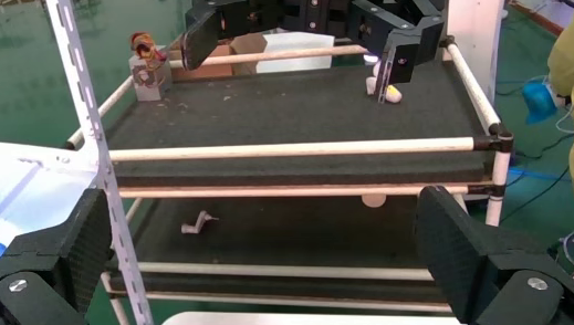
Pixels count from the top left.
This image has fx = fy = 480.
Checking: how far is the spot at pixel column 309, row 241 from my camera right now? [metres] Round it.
Its depth is about 1.5m.
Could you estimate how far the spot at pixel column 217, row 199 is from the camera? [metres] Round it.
Around 1.7m.
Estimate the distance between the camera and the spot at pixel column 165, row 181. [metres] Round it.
1.2m, roughly.
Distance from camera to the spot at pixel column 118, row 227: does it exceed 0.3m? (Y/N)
Y.
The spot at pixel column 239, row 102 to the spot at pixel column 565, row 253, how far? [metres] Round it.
~2.2m
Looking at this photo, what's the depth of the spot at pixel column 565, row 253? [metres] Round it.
It's roughly 2.8m from the lens.
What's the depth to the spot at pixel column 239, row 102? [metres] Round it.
Estimated at 1.5m.
